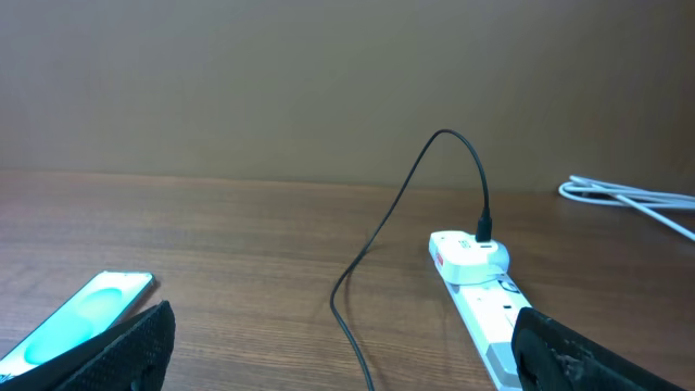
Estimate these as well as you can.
- Figure out whether the phone lies left or right of the hand.
- left
- How far is it, along the gripper's heading, from the fingertips to the phone, in cm? No need to be exact. Say it as you would aloud.
- twenty-one centimetres
